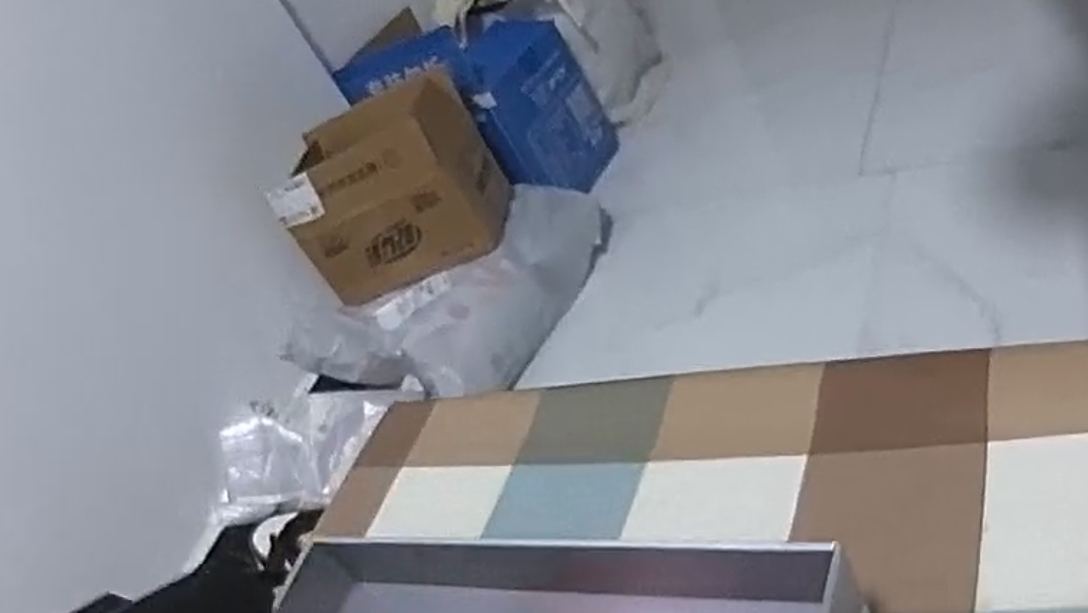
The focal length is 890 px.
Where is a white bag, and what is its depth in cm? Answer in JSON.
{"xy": [467, 325], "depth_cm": 108.7}
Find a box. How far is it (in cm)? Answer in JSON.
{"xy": [395, 194], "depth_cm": 109.4}
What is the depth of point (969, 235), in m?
0.985
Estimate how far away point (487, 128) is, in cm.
126.6
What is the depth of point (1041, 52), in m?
1.196
